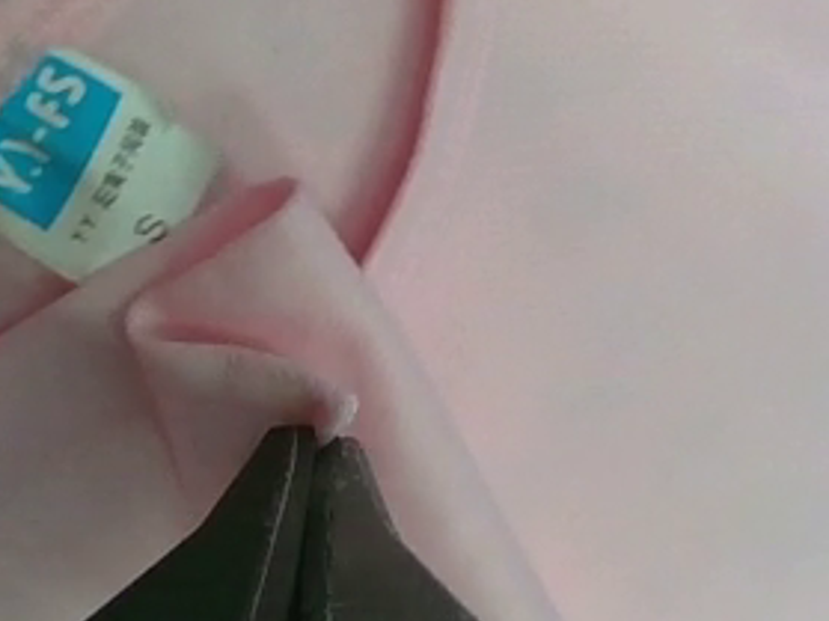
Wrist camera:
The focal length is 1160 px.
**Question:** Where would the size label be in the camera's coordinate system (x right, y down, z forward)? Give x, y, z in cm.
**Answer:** [-3.7, -1.2, 14.3]

